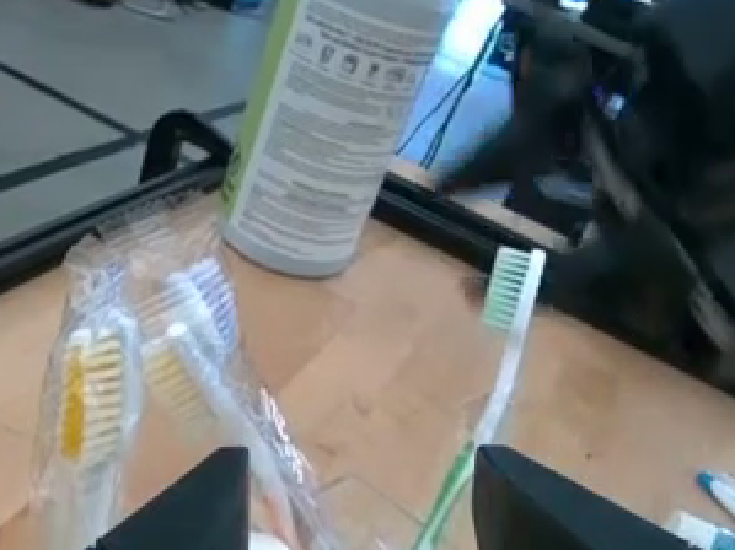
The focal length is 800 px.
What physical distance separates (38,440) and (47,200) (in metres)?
2.060

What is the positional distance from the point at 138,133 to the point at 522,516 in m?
2.945

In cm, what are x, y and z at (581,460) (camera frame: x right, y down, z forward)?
(13.0, 11.5, 49.9)

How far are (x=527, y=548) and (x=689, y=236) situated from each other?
26.9 cm

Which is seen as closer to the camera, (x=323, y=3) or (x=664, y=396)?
(x=323, y=3)

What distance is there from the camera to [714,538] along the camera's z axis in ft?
1.477

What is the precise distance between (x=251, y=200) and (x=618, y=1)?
2.718 ft

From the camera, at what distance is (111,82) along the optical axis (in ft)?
10.460

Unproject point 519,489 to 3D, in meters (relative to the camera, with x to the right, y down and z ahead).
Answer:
(0.017, 0.024, 0.090)

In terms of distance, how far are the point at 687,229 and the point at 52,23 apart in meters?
3.758

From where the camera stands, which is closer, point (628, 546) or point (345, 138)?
point (628, 546)

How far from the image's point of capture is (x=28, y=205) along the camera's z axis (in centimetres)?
216.7

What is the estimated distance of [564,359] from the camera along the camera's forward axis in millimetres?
609

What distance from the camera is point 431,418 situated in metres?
0.479

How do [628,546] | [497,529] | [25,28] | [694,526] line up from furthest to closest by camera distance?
[25,28]
[694,526]
[497,529]
[628,546]

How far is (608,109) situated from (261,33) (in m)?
4.612

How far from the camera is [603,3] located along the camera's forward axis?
1190 millimetres

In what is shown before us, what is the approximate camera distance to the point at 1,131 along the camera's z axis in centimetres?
248.9

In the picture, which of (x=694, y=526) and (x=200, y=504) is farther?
(x=694, y=526)

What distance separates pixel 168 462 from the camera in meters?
0.366

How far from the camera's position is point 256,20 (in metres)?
4.939

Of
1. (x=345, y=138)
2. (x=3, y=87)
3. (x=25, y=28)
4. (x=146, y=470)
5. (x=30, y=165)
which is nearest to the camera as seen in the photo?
(x=146, y=470)

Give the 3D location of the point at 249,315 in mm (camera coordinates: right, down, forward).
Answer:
(-76, 26, 502)
